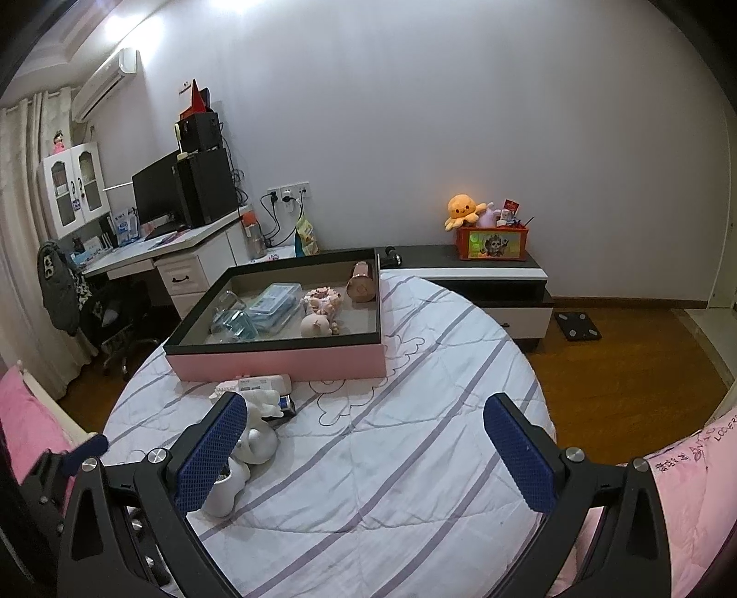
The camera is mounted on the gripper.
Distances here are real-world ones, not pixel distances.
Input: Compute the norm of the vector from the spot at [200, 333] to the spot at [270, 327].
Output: Roughly 11.9 centimeters
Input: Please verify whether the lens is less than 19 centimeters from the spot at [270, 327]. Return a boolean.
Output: False
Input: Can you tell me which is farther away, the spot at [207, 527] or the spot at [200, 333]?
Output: The spot at [200, 333]
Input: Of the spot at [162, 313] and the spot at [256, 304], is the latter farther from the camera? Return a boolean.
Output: False
